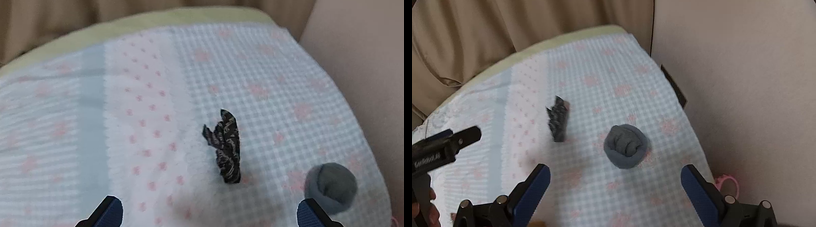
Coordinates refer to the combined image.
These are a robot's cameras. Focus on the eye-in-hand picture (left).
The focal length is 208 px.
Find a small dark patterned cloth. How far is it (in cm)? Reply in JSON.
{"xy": [225, 148], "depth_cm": 35.9}
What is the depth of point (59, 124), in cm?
37.3
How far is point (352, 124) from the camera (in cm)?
42.9
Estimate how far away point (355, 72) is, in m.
0.529
